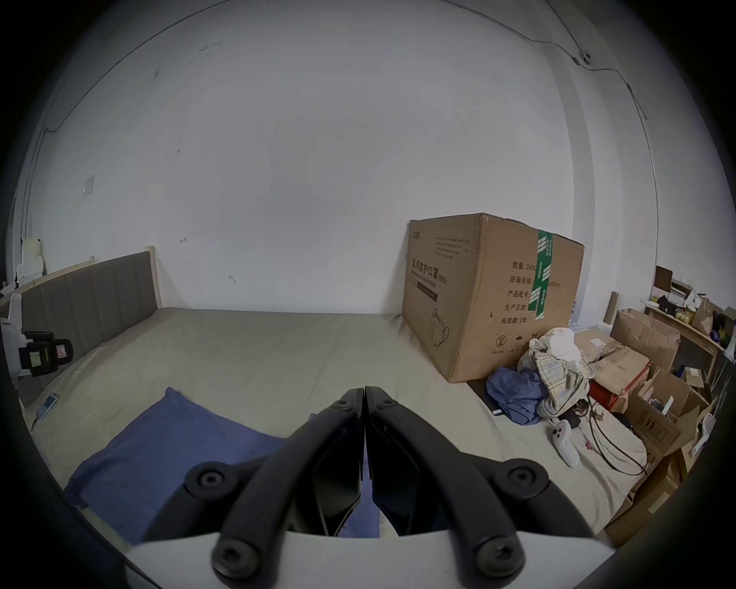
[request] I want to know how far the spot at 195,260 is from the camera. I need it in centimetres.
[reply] Depth: 95.7 cm.
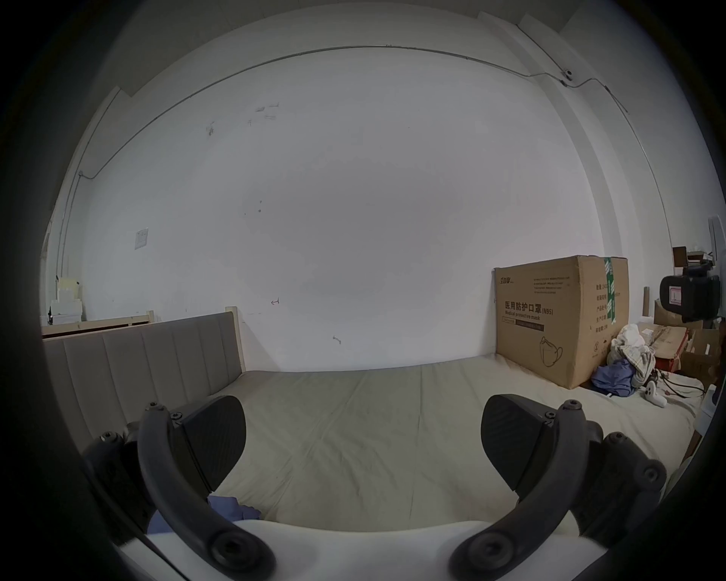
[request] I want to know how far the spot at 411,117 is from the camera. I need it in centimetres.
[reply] Depth: 110.7 cm.
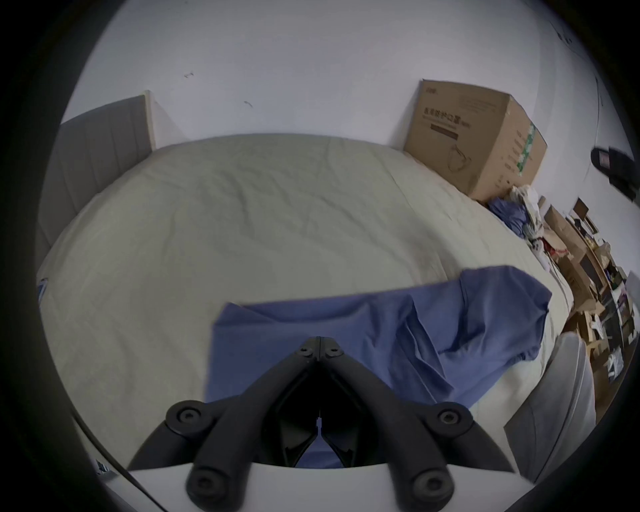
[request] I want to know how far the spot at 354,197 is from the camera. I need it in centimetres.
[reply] Depth: 37.4 cm.
